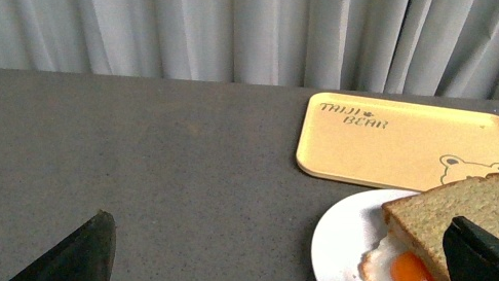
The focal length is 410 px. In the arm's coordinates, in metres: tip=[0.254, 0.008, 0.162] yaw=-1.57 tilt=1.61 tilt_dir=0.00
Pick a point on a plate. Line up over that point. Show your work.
Plate: at (348, 274)
Where the gripper would land: below the image
Gap right in the image ≈ 0.100 m
Gap up in the image ≈ 0.197 m
Image right, in the arm's axes = (cos(yaw), sin(yaw)) = (cos(-1.57), sin(-1.57)) = (0.001, -1.000)
Image up, in the arm's axes = (-sin(yaw), cos(yaw)) = (1.000, 0.001)
Move = gap right × image right + gap up × image up = 0.100 × (0.001, -1.000) + 0.197 × (1.000, 0.001) = (0.197, -0.100) m
Goal = tip + move = (0.254, 0.008) + (0.197, -0.100) = (0.451, -0.092) m
Distance to move = √(0.197² + (-0.100)²) = 0.221 m
Lined up before moving (within 0.02 m)? 0.221 ≥ 0.02, so no
